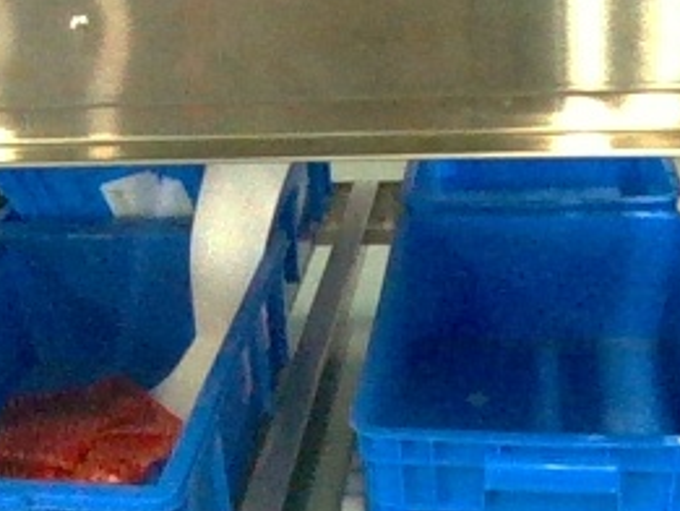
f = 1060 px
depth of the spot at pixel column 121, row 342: 50.0 in
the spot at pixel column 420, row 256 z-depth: 47.9 in
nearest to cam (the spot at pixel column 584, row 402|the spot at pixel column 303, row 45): the spot at pixel column 303, row 45
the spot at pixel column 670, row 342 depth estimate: 45.7 in
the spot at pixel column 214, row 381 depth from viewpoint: 35.8 in
